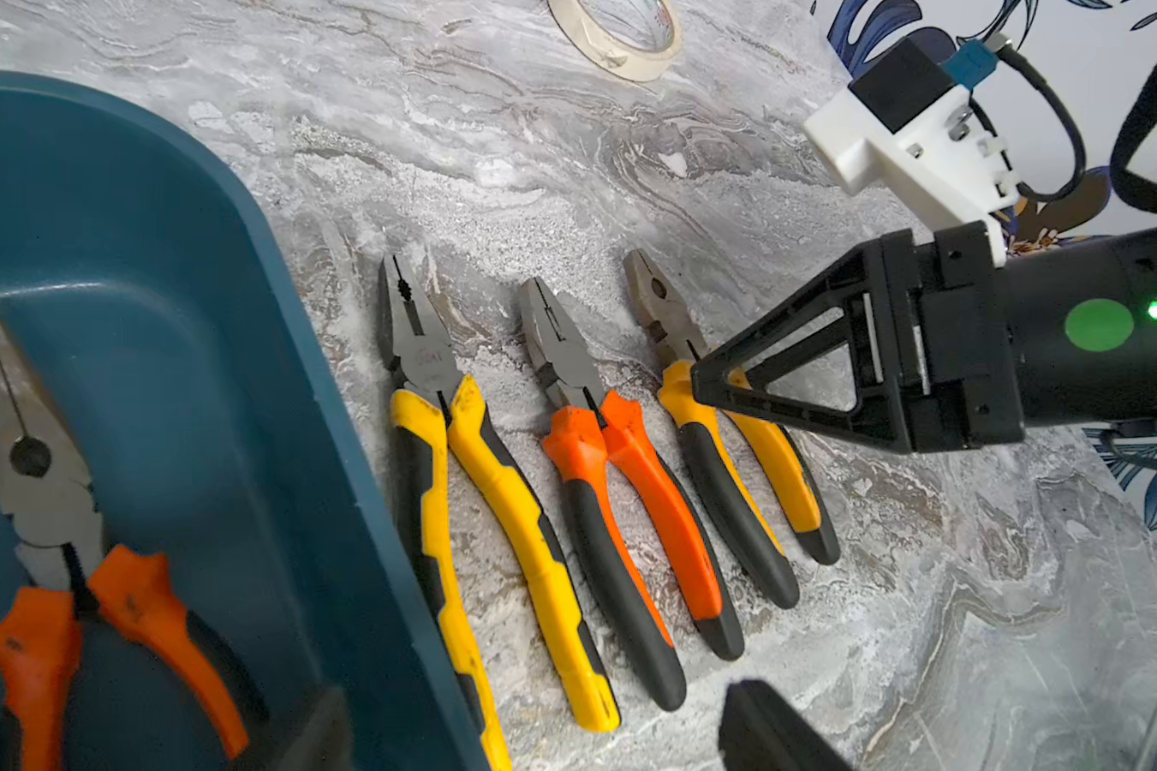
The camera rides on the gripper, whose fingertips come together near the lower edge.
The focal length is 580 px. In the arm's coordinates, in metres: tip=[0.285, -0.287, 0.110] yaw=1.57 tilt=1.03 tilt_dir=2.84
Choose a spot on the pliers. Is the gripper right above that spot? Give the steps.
Pliers: at (88, 576)
Going straight down, the gripper lands at: (468, 718)
Error right in the picture ≈ -0.083 m
Error up in the picture ≈ 0.030 m
Picture right, in the arm's axes = (cos(yaw), sin(yaw)) = (cos(1.57), sin(1.57)) = (0.001, 1.000)
Picture up, in the arm's axes = (-sin(yaw), cos(yaw)) = (-1.000, 0.001)
Move = error right · picture right + error up · picture up = -0.083 · (0.001, 1.000) + 0.030 · (-1.000, 0.001) = (-0.030, -0.083) m
Target = tip + move = (0.285, -0.287) + (-0.030, -0.083) = (0.255, -0.370) m
Length of the move = √((-0.030)² + (-0.083)²) = 0.088 m
Lined up (within 0.02 m)? 0.088 ≥ 0.02, so no
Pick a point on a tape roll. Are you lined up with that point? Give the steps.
Tape roll: at (619, 40)
Going straight down, the gripper lands at: (468, 718)
Error right in the picture ≈ 0.092 m
Error up in the picture ≈ 0.337 m
Picture right, in the arm's axes = (cos(yaw), sin(yaw)) = (cos(1.57), sin(1.57)) = (0.001, 1.000)
Picture up, in the arm's axes = (-sin(yaw), cos(yaw)) = (-1.000, 0.001)
Move = error right · picture right + error up · picture up = 0.092 · (0.001, 1.000) + 0.337 · (-1.000, 0.001) = (-0.337, 0.092) m
Target = tip + move = (0.285, -0.287) + (-0.337, 0.092) = (-0.052, -0.195) m
Length of the move = √((-0.337)² + 0.092²) = 0.349 m
Lined up (within 0.02 m)? 0.349 ≥ 0.02, so no
